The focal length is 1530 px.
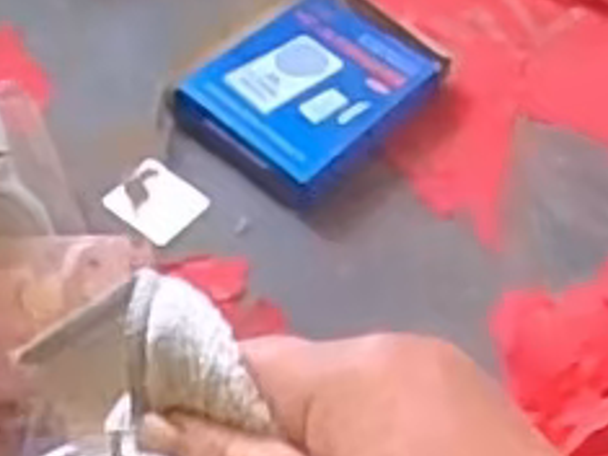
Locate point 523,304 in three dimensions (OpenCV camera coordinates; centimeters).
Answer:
(13.6, 4.7, 94.2)

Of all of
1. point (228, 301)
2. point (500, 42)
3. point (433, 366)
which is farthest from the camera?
point (500, 42)

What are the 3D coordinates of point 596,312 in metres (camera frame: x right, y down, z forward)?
(0.174, 0.050, 0.903)

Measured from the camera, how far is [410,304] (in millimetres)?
974

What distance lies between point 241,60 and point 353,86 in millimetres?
77

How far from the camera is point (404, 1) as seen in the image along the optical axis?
107.0 cm

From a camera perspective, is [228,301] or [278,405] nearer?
[278,405]

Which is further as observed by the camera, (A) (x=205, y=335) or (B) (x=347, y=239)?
(B) (x=347, y=239)

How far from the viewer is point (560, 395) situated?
0.891m

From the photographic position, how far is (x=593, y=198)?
3.244ft

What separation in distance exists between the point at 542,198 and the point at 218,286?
21.5 centimetres

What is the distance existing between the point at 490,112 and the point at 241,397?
69.6cm

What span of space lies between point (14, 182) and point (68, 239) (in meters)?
0.053

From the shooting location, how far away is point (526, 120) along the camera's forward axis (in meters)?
1.010

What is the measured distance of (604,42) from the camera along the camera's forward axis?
41.09 inches

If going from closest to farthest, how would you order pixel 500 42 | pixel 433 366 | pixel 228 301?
pixel 433 366
pixel 228 301
pixel 500 42

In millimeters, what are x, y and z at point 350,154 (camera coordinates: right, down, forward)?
(30, -48, 988)

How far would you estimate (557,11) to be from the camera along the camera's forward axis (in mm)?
1061

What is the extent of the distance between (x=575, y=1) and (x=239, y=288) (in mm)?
320

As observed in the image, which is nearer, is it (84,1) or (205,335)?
(205,335)

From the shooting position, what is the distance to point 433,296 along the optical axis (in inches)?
38.33

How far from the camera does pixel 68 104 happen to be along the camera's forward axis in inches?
41.14

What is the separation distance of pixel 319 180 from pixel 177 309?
62.9 cm
